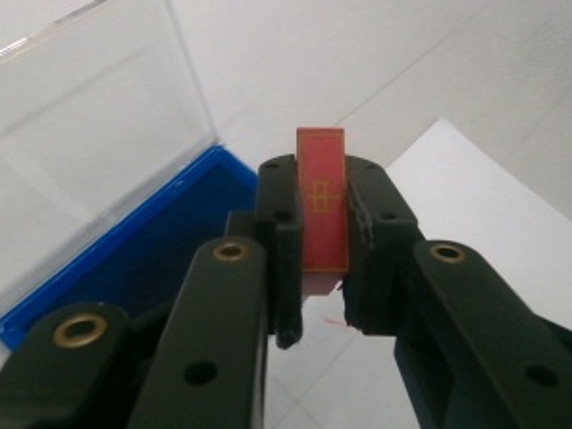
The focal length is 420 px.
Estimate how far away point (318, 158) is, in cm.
10.6
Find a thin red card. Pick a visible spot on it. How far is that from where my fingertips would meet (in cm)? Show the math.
Where the fingertips would meet: at (305, 212), depth ≈ 10.8 cm
Thin red card: at (322, 199), depth ≈ 10.4 cm
Forward = object depth − fingertip depth = 10.4 − 10.8 = -0.4 cm
Right of the fingertips ≈ 0.4 cm
Down from the fingertips ≈ -0.3 cm
Straight-line distance = √(forward² + right² + down²) = √((-0.4)² + 0.4² + (-0.3)²) = 0.6 cm
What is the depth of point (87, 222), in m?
0.21
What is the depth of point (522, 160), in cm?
26.7
